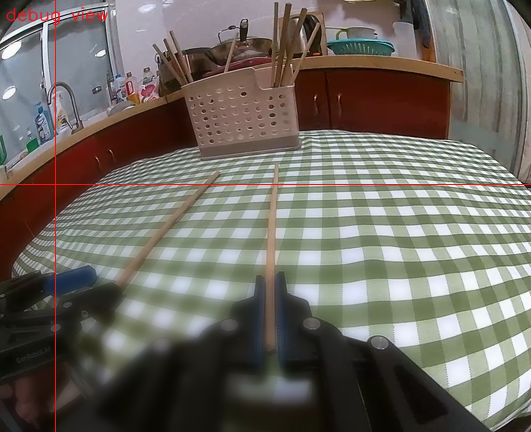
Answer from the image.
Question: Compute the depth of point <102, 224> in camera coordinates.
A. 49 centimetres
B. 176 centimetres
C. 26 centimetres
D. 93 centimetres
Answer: C

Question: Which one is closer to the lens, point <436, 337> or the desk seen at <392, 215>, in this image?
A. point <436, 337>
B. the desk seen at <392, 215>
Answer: A

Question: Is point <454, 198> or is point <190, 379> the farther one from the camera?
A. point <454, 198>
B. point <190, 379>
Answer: A

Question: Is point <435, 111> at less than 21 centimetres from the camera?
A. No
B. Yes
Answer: A

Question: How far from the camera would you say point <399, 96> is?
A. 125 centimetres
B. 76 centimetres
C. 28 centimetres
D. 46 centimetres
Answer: D

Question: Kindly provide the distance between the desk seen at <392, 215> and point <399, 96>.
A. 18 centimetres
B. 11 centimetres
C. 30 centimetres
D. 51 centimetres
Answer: D

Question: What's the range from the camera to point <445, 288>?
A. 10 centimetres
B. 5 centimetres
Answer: A

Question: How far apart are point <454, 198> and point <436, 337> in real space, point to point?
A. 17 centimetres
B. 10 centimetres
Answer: A

